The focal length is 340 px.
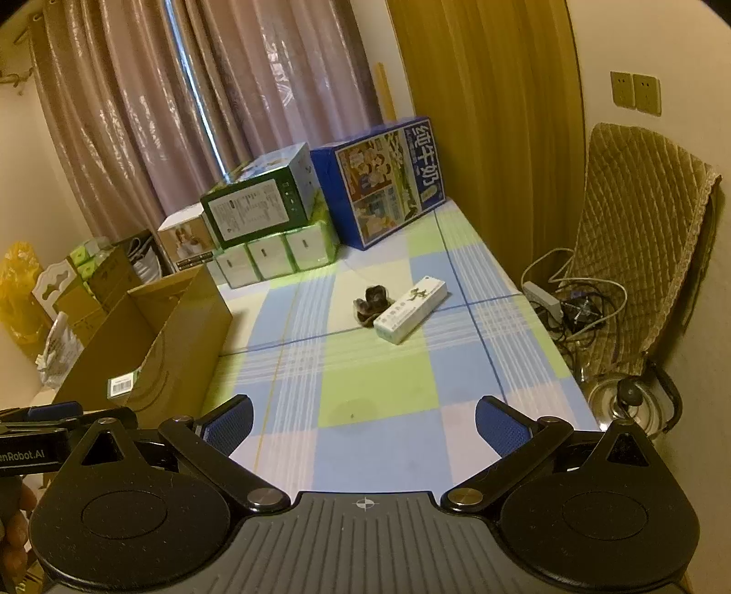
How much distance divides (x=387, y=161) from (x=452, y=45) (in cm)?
36.9

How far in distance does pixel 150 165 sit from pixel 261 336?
59.61 inches

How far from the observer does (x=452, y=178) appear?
822 mm

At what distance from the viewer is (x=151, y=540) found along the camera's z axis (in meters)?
0.039

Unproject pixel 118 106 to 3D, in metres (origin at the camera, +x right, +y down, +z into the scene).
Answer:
(-1.281, -1.108, 1.203)

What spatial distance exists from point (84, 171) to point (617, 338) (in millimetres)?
2614

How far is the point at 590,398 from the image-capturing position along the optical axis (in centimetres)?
47.7

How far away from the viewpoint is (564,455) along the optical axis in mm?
73

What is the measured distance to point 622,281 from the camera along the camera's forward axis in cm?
66.9

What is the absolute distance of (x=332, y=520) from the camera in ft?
0.171

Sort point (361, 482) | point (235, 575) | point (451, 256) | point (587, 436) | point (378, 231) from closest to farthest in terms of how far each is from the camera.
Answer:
point (235, 575), point (587, 436), point (361, 482), point (451, 256), point (378, 231)

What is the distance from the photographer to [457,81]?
0.668 m

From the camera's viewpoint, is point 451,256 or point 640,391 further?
point 451,256

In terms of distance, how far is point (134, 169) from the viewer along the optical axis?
4.596 feet

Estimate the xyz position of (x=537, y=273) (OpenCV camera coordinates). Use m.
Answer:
(0.565, -0.139, 0.995)

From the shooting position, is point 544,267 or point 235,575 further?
point 544,267

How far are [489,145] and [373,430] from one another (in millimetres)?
766

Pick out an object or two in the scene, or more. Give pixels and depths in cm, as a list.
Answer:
- white carton [410,311]: 48.7 cm
